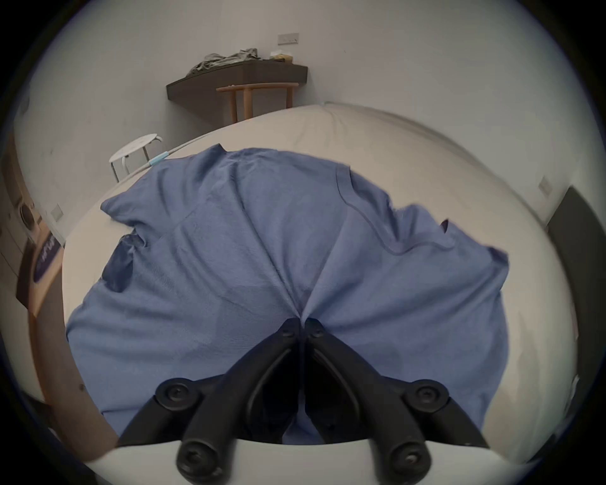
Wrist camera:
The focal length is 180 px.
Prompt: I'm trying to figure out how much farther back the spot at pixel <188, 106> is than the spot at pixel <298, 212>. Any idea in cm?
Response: 86 cm

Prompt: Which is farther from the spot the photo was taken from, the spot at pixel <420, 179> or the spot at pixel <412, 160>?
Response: the spot at pixel <412, 160>

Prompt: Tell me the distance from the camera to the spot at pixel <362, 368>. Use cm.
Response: 7 cm

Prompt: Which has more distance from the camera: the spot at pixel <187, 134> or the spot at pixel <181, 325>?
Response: the spot at pixel <187, 134>

